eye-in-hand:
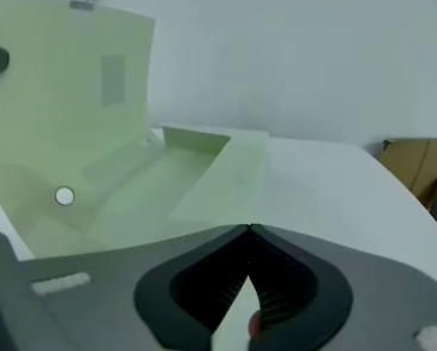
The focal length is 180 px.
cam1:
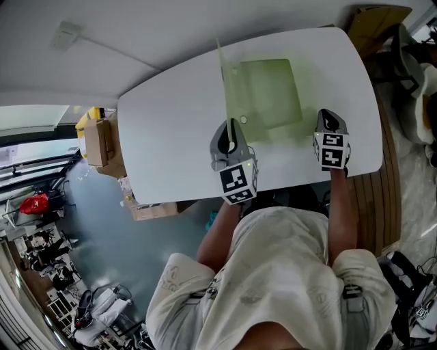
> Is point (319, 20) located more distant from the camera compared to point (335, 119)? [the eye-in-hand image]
No
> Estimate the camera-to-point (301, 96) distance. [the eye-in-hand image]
Around 18.9 inches.
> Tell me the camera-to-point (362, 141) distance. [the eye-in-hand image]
Looks like 20.6 inches.
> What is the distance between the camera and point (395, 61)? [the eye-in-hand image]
13.3 inches or so.
